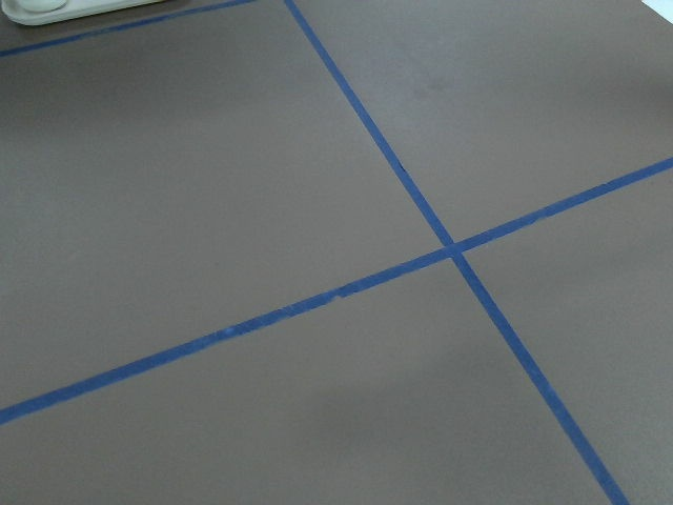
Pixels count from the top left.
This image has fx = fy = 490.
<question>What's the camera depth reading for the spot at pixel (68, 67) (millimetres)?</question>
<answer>503</answer>
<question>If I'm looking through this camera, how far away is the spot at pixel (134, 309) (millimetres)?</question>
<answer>358</answer>
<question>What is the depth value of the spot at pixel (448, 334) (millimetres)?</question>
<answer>352</answer>
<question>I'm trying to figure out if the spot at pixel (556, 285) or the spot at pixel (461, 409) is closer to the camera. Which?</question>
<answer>spot at pixel (461, 409)</answer>
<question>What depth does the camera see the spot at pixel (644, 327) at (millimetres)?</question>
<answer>357</answer>
